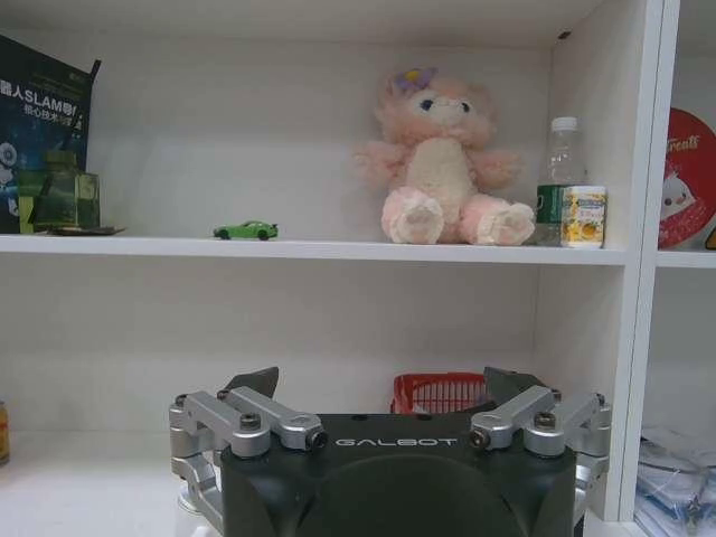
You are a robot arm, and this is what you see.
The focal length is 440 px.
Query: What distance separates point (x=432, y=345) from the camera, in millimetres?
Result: 770 mm.
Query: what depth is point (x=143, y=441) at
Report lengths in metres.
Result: 0.737 m.
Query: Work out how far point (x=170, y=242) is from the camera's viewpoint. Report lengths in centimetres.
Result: 50.4 cm.
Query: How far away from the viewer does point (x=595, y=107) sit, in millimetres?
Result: 593 mm.
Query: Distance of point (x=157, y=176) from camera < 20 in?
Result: No.
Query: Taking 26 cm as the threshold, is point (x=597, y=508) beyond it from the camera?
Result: Yes.
